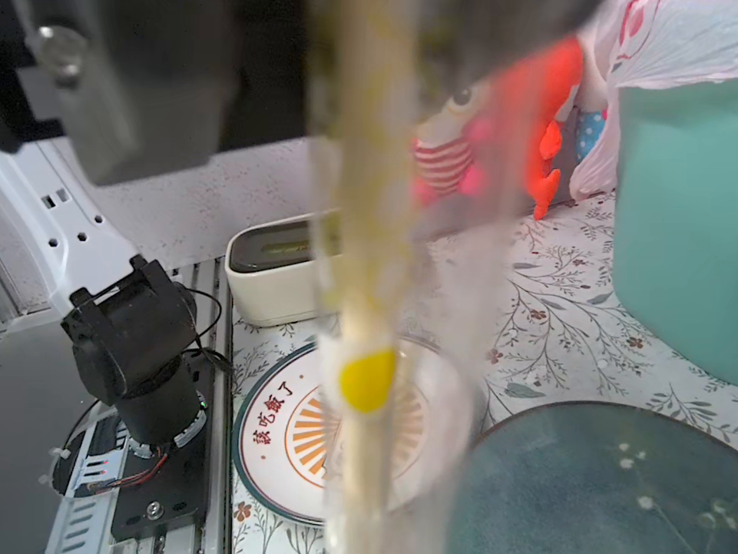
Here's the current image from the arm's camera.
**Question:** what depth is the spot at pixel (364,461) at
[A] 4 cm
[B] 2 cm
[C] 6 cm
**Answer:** [C]

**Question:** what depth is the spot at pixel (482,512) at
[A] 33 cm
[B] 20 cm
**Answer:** [A]

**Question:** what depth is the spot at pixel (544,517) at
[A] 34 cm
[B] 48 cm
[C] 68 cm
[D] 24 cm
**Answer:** [A]

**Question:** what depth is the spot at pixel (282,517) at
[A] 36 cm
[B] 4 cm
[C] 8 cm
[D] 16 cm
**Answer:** [A]

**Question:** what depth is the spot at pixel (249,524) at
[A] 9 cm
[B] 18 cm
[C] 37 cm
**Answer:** [C]

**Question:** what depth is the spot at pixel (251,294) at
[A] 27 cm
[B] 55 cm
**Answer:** [B]

